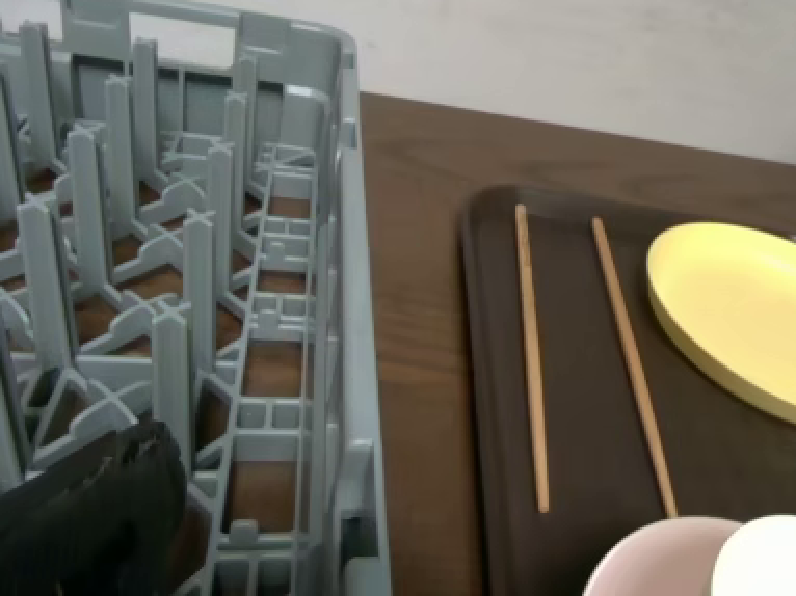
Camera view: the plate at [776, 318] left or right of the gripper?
Right.
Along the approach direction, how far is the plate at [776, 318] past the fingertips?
Approximately 294 mm.
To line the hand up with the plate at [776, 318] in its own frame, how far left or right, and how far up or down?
187 mm to the right / 175 mm down.
